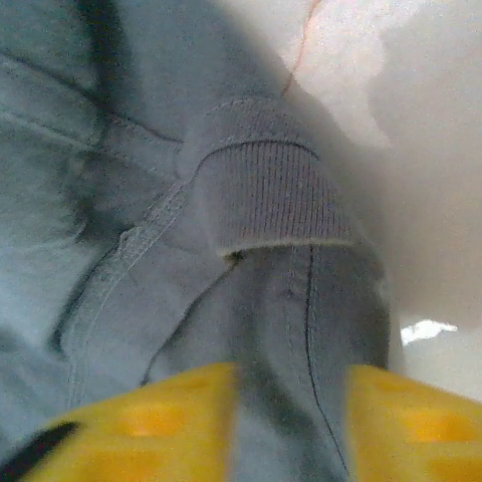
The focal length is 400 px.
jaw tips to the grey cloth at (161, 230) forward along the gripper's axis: 4.1 centimetres
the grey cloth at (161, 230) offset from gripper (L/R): left by 4.0 centimetres
